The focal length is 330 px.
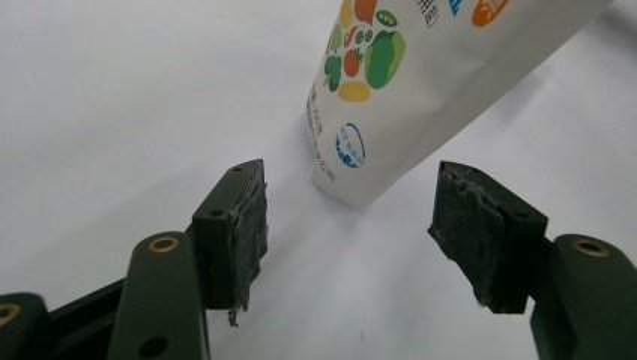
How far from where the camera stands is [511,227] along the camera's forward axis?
7.2cm

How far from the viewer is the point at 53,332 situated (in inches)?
2.27

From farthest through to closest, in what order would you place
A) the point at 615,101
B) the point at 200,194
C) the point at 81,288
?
the point at 615,101
the point at 200,194
the point at 81,288

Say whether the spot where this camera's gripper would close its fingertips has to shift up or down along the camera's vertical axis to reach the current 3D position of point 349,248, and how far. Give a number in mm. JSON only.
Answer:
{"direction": "down", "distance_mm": 30}

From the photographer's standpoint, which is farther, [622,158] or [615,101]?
[615,101]

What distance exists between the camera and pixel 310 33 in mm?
218

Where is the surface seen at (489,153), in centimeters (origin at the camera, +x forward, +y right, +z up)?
(21.1, 11.0, 1.7)

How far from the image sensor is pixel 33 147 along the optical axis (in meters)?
0.134

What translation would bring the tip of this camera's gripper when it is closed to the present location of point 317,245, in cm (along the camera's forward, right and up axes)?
(3.7, -1.0, -2.8)

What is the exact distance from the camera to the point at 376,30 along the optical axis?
0.113m

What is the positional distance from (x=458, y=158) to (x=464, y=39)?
0.134m

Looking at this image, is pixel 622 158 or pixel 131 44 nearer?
pixel 131 44

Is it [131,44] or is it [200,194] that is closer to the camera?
[200,194]

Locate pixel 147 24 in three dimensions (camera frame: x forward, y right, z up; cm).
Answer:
(18.3, -9.7, 8.8)

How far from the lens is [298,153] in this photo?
0.170m

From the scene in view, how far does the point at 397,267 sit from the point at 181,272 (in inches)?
4.51

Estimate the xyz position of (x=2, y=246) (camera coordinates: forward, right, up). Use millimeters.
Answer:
(115, -112, -24)

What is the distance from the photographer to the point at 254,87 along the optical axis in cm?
18.3

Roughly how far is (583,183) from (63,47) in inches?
12.69

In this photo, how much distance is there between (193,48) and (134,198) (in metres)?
0.095

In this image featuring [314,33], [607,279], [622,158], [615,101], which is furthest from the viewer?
[615,101]

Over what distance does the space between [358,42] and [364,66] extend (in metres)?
0.011

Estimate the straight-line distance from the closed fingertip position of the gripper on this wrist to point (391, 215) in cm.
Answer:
6.4

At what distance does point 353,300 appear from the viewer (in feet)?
0.462

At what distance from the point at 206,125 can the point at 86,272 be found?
0.266 ft

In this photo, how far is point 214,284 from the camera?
0.248 feet

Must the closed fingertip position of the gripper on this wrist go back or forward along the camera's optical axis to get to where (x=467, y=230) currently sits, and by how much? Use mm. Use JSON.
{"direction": "back", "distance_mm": 23}
